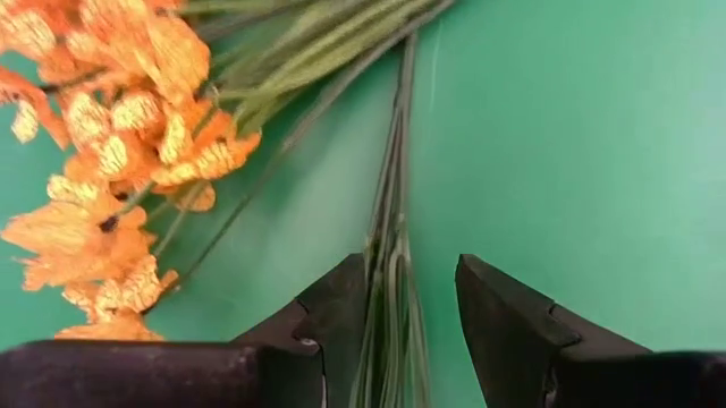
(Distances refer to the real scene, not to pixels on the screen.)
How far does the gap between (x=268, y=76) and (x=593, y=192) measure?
0.404 ft

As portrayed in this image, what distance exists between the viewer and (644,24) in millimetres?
137

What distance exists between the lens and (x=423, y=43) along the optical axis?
0.464 ft

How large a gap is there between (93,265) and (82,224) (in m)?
0.013

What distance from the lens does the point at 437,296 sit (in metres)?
0.131

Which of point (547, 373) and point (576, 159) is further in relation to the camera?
point (576, 159)

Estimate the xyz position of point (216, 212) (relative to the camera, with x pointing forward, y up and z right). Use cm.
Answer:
(13.7, -0.2, -5.6)

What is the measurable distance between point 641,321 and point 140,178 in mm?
173

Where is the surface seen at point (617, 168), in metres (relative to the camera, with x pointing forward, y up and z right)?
(0.132, 0.014, 0.091)

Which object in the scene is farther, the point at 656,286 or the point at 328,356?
the point at 656,286

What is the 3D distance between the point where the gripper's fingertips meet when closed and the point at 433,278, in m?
0.027

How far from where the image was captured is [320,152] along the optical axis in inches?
5.46

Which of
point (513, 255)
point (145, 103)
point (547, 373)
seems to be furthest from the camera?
point (513, 255)

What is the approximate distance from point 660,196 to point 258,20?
0.157m

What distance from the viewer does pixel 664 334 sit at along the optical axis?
124mm

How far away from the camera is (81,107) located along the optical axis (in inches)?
4.36

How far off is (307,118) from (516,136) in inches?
3.09

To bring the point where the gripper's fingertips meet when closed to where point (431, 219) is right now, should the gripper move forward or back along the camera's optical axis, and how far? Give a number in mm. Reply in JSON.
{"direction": "forward", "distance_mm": 25}

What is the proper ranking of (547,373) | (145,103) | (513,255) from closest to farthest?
1. (547,373)
2. (145,103)
3. (513,255)

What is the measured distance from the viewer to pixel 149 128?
11.2 centimetres

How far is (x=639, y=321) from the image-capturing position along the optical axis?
12.5 cm

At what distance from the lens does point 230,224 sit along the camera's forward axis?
0.136 m

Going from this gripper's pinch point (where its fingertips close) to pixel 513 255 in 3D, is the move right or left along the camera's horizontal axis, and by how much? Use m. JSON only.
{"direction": "right", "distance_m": 0.043}

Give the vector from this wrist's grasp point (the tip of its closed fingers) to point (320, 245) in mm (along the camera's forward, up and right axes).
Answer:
(26, 5, -27)

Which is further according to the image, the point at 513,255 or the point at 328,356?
the point at 513,255

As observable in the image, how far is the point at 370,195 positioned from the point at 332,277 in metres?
0.054

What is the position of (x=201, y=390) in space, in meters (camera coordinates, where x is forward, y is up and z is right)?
(0.036, -0.018, -0.016)
